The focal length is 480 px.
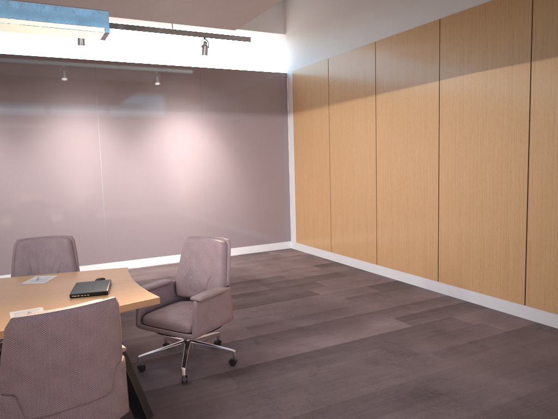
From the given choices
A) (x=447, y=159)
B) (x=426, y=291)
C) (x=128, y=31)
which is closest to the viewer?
(x=447, y=159)

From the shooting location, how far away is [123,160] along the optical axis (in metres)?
7.13

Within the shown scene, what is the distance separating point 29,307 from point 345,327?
273 centimetres

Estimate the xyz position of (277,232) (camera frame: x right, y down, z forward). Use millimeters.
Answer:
(-24, 395, 8436)

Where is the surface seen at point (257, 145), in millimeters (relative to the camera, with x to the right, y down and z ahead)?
(-362, -1068, 8133)

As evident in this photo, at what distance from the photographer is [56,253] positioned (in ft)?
13.8

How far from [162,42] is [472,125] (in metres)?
4.95

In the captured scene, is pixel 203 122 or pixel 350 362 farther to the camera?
pixel 203 122

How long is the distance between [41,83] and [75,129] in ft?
2.39

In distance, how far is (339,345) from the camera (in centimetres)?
408

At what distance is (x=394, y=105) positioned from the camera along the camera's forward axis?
5967 millimetres

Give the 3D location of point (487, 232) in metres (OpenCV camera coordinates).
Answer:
(2.11, 0.23, 4.90)

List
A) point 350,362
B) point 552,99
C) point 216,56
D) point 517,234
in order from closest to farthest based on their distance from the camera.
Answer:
point 350,362 → point 552,99 → point 517,234 → point 216,56

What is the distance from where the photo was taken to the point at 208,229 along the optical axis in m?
7.84

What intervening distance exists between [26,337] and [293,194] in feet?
21.4

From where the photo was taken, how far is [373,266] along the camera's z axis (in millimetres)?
6573

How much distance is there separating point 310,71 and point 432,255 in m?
3.60

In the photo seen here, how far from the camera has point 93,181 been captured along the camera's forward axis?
696cm

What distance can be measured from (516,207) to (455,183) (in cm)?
77

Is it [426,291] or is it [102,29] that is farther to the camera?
[426,291]

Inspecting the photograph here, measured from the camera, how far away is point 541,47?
14.0ft

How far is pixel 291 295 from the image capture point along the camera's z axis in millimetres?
5589
